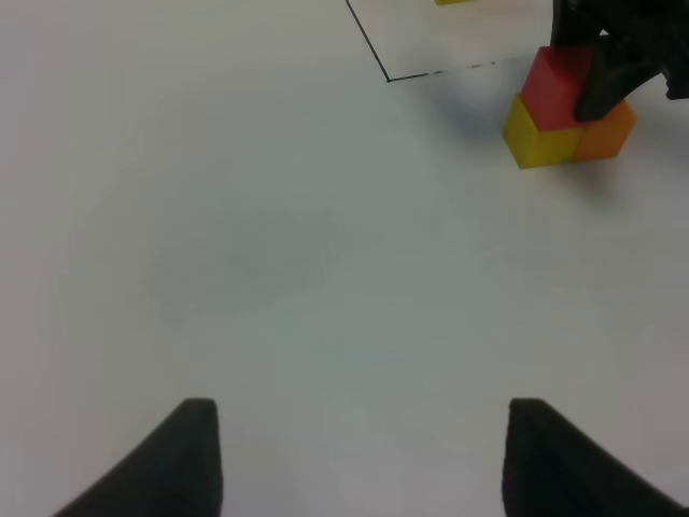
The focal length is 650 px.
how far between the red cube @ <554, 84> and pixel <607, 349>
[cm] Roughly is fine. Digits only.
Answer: 17
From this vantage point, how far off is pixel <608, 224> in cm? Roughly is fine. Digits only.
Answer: 44
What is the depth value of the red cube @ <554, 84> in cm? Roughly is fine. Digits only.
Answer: 43
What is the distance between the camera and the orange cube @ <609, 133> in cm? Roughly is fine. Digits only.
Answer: 46
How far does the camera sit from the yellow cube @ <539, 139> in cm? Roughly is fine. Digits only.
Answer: 46
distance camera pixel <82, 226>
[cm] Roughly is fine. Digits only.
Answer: 43
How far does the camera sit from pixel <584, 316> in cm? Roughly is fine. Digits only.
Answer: 40
